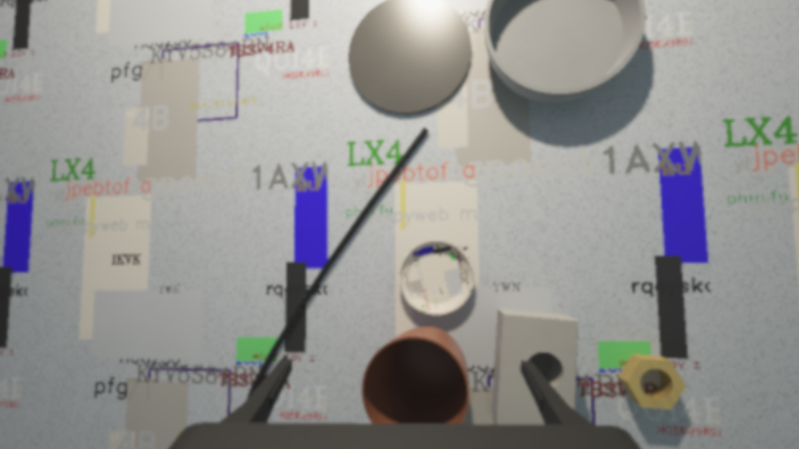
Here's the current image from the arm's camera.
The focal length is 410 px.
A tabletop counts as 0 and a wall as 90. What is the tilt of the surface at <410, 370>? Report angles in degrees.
0
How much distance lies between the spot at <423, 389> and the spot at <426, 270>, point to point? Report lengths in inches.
4
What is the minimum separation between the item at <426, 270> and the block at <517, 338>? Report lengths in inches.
1
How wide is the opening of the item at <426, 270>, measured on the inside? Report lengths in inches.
2
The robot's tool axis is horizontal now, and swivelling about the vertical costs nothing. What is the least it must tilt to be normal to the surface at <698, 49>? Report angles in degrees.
90
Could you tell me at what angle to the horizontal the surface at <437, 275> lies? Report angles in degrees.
0
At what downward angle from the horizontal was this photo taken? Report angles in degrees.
78
